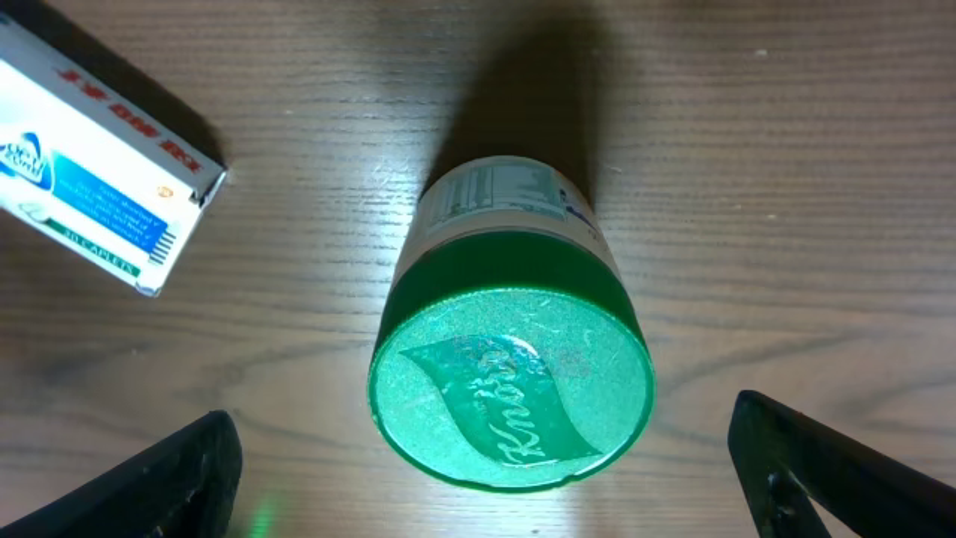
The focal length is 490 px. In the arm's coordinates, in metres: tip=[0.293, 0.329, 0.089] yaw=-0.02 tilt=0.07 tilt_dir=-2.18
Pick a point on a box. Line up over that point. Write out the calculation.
Box: pixel (111, 184)
Going straight down, the gripper lands at: (475, 393)
Error right in the image ≈ -0.117 m
Error up in the image ≈ 0.028 m
Image right, in the arm's axes = (cos(yaw), sin(yaw)) = (cos(-0.02), sin(-0.02)) = (1.000, -0.020)
Image up, in the arm's axes = (-sin(yaw), cos(yaw)) = (0.020, 1.000)
Move = error right × image right + error up × image up = -0.117 × (1.000, -0.020) + 0.028 × (0.020, 1.000) = (-0.116, 0.030) m
New position = tip + move = (0.293, 0.329) + (-0.116, 0.030) = (0.177, 0.359) m
Distance to move = √((-0.116)² + 0.030²) = 0.120 m
Already lined up (within 0.02 m)? 0.120 ≥ 0.02, so no
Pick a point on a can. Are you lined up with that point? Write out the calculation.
Can: pixel (513, 371)
Going straight down, the gripper lands at: (475, 393)
Error right in the image ≈ 0.009 m
Error up in the image ≈ 0.006 m
Image right, in the arm's axes = (cos(yaw), sin(yaw)) = (cos(-0.02), sin(-0.02)) = (1.000, -0.020)
Image up, in the arm's axes = (-sin(yaw), cos(yaw)) = (0.020, 1.000)
Move = error right × image right + error up × image up = 0.009 × (1.000, -0.020) + 0.006 × (0.020, 1.000) = (0.009, 0.006) m
New position = tip + move = (0.293, 0.329) + (0.009, 0.006) = (0.302, 0.335) m
Distance to move = √(0.009² + 0.006²) = 0.011 m
Lined up (within 0.02 m)? 0.011 < 0.02, so yes
